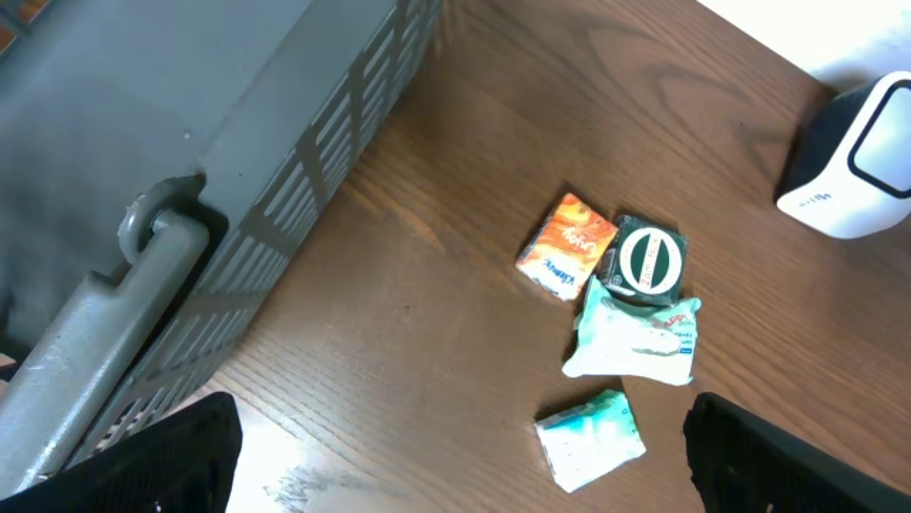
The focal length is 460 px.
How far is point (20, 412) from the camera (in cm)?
8.6
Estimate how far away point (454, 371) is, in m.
0.373
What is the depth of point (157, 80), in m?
0.346
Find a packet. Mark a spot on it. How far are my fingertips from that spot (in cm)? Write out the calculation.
Where the fingertips would meet: at (454, 421), depth ≈ 9.5 cm
Packet: at (636, 339), depth ≈ 36.5 cm
Ahead = object depth − fingertip depth = 36.5 − 9.5 = 27.0 cm
Right of the fingertips ≈ 14.1 cm
Down from the fingertips ≈ 3.1 cm
Total distance = √(ahead² + right² + down²) = √(27.0² + 14.1² + 3.1²) = 30.6 cm
